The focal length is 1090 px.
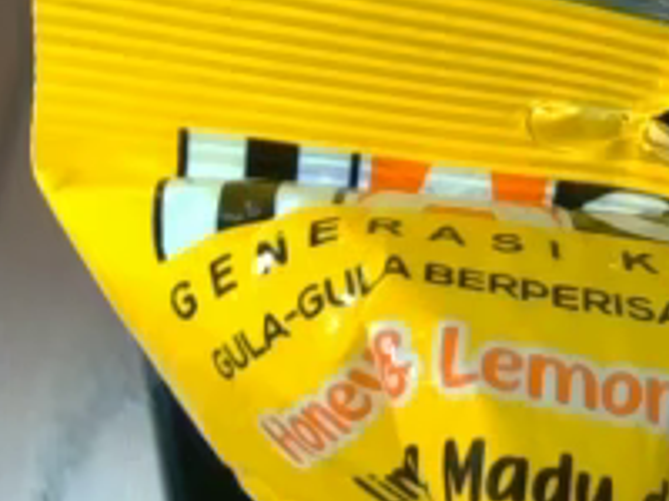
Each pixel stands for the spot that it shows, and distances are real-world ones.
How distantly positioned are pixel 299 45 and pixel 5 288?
0.250 meters

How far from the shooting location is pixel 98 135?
96 millimetres

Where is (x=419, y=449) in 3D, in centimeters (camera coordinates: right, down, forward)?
(0.7, 1.5, 8.2)

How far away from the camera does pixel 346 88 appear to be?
0.090m

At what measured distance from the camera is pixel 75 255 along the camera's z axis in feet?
1.049

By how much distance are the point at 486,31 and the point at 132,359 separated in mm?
234

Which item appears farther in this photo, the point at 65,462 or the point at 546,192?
the point at 65,462

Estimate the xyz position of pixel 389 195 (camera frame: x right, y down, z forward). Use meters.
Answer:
(0.005, -0.005, 0.092)

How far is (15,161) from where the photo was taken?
33.4 cm

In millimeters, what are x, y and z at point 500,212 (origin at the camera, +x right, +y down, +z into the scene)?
(14, -3, 90)

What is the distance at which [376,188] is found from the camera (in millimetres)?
93

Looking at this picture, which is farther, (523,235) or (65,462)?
(65,462)

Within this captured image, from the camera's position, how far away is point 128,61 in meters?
0.093

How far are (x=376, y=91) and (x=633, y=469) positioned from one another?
37 mm

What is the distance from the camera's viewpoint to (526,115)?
8.9 centimetres

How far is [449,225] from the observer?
88 mm

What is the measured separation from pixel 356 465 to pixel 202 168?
0.028 m

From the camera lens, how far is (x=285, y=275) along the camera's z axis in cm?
9.1
